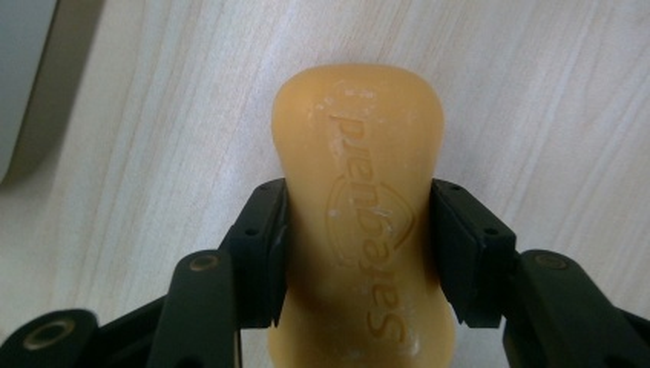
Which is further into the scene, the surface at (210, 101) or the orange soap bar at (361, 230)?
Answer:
The surface at (210, 101).
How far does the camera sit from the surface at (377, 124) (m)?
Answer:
0.074m.
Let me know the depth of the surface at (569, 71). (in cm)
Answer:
12.3cm.
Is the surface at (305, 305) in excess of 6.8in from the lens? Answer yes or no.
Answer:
No.
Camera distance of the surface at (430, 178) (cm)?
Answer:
8.5cm.
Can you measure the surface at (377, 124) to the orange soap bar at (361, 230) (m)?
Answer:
0.024m.
